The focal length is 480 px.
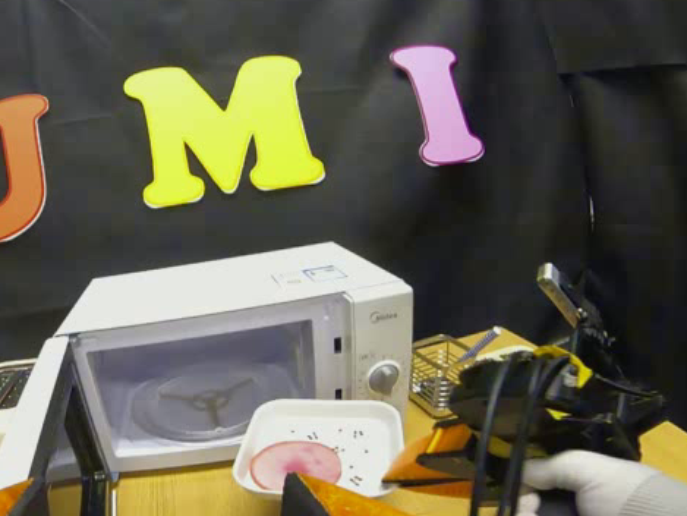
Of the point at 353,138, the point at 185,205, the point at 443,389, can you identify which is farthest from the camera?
the point at 353,138

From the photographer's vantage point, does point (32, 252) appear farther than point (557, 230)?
No

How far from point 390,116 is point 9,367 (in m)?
0.84

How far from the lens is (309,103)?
2.819 ft

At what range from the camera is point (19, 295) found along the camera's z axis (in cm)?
65.8

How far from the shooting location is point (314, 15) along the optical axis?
0.85m

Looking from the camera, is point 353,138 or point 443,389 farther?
point 353,138

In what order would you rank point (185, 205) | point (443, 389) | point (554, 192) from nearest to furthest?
point (443, 389) → point (185, 205) → point (554, 192)

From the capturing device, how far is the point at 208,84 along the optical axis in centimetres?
78.1

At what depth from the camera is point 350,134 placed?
89.1 cm

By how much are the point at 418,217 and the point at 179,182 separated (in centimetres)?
47.1

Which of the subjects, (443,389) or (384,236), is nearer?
(443,389)

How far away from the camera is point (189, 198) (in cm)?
78.7

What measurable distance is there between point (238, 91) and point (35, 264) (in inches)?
20.24

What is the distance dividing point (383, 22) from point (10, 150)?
2.618 ft

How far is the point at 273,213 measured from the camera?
853mm

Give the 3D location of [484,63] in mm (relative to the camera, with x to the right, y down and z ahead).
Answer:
(353, -479, 949)

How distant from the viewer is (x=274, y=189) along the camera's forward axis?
85.0cm

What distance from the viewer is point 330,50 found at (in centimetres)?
86.6

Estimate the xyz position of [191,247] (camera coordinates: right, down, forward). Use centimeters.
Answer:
(-26.7, -2.3, 79.5)

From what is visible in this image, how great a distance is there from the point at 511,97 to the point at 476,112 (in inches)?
4.46

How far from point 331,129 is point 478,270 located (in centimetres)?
45.4

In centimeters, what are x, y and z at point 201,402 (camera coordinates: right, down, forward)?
(-18.9, 23.0, 60.2)
